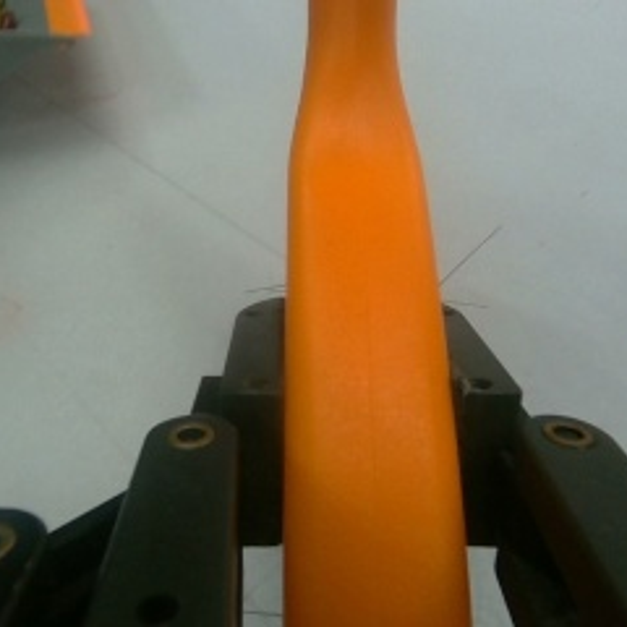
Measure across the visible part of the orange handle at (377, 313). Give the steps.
Physical size ≈ 2.2 cm
Edge pixels: (288, 313), (440, 313)
Apparent size = 440 − 288 = 152 px
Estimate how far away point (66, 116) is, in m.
0.308
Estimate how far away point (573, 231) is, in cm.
20.4
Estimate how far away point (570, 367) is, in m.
0.177
